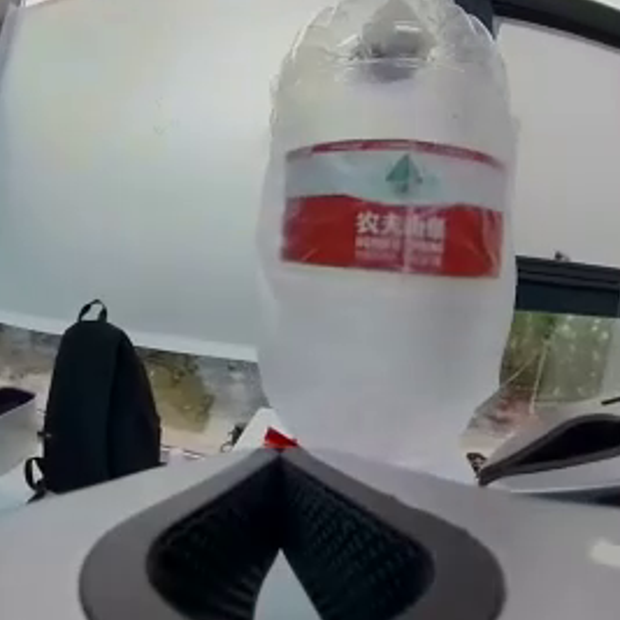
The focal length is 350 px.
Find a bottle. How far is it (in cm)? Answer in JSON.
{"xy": [384, 233], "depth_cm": 25.1}
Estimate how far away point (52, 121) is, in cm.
104.0
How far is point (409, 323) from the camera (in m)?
0.250
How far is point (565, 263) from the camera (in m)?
0.776
